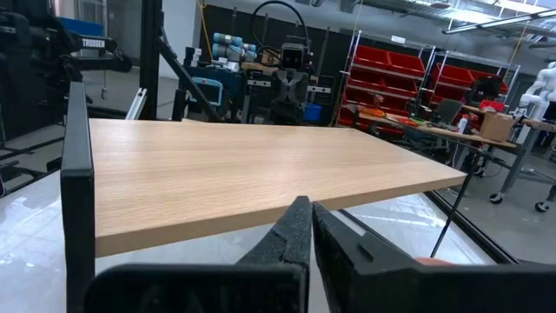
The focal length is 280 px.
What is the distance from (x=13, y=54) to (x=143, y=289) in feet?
2.838

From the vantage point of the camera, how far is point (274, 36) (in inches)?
176.87

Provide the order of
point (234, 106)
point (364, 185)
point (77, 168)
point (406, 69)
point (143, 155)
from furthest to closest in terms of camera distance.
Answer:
1. point (406, 69)
2. point (234, 106)
3. point (364, 185)
4. point (143, 155)
5. point (77, 168)

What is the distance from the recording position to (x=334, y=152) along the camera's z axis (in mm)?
316

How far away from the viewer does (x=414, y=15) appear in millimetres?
4345

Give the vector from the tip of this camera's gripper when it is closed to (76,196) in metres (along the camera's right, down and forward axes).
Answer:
(-0.091, -0.003, 0.001)

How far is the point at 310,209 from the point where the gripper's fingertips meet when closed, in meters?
0.016

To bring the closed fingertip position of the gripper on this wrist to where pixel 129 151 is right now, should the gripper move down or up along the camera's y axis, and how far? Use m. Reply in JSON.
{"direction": "up", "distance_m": 0.023}

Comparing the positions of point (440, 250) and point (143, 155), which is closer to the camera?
point (143, 155)

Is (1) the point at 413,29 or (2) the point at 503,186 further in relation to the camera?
(1) the point at 413,29

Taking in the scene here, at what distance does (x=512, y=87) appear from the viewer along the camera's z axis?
4.437m

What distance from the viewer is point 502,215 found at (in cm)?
283.2

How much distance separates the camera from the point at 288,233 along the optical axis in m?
0.074

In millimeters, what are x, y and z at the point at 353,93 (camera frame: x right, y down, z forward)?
(1112, -970, 4222)

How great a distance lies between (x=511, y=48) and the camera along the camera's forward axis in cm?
444.6

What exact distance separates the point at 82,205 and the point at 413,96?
14.148 feet

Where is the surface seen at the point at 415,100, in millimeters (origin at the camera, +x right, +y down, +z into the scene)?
(1862, -785, 3814)

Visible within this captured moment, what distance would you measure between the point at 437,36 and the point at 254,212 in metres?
5.343

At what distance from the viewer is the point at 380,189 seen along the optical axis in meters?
0.237

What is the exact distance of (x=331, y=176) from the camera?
0.802 feet

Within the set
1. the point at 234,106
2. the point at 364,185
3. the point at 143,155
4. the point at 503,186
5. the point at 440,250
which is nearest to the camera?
the point at 143,155

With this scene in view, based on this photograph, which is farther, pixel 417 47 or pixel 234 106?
pixel 417 47

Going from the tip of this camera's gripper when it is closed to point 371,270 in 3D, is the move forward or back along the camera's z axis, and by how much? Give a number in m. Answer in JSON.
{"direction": "back", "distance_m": 0.055}

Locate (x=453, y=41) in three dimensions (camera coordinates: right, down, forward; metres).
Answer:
(2.780, -1.865, 4.448)

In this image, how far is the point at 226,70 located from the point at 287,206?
2.664 meters

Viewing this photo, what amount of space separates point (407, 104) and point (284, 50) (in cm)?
364.7

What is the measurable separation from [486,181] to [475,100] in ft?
3.780
